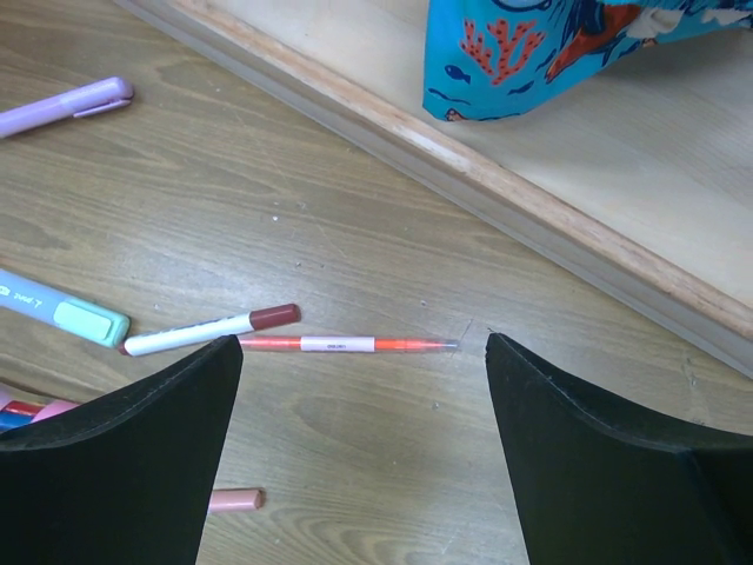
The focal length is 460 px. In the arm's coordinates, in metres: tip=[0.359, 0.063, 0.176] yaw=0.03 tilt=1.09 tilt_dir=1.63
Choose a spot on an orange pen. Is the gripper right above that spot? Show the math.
Orange pen: at (346, 345)
Going straight down, the gripper lands at: (384, 366)
Gap right in the image ≈ -0.024 m
Gap up in the image ≈ 0.014 m
Image right, in the arm's axes = (cos(yaw), sin(yaw)) = (cos(0.03), sin(0.03)) = (1.000, 0.030)
Image up, in the arm's axes = (-sin(yaw), cos(yaw)) = (-0.030, 1.000)
Move = gap right × image right + gap up × image up = -0.024 × (1.000, 0.030) + 0.014 × (-0.030, 1.000) = (-0.024, 0.013) m
New position = tip + move = (0.359, 0.063) + (-0.024, 0.013) = (0.335, 0.076) m
Distance to move = √((-0.024)² + 0.013²) = 0.027 m
Lined up (within 0.02 m)? 0.027 ≥ 0.02, so no
